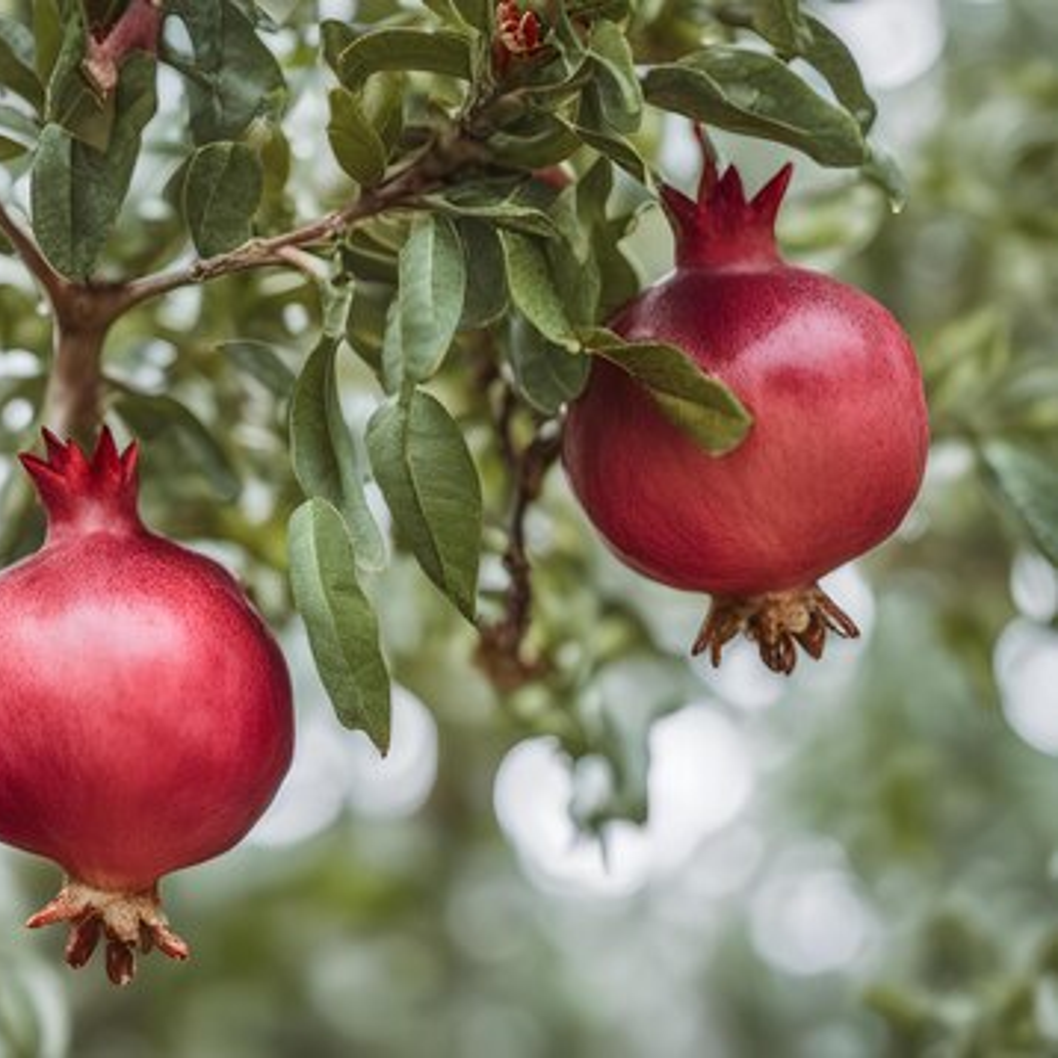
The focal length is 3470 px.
Query: The brown branch at pixel (x=323, y=226) — depth?
Result: approx. 802 mm
Query: Is the ripe pomegranate at pixel (x=110, y=707) at less than 1900 mm from the camera? (yes/no)
Result: yes
Query: Calculate the distance from the pomegranate crown at pixel (x=87, y=483) to the ripe pomegranate at pixel (x=110, y=707).
Result: approx. 78 mm
Query: Compute the norm of the vector from the point at (x=237, y=60) to the brown branch at pixel (x=323, y=226).
Result: approx. 46 mm
Query: What distance is the point at (x=104, y=33) from the camera at?
Result: approx. 823 mm
Query: Camera-to-pomegranate crown at pixel (x=87, y=483) range?
Result: approx. 827 mm
Query: How far is the point at (x=362, y=226) from me, looking through this camera?
Result: approx. 820 mm
Query: camera to the point at (x=113, y=749) distance pls
Result: approx. 768 mm
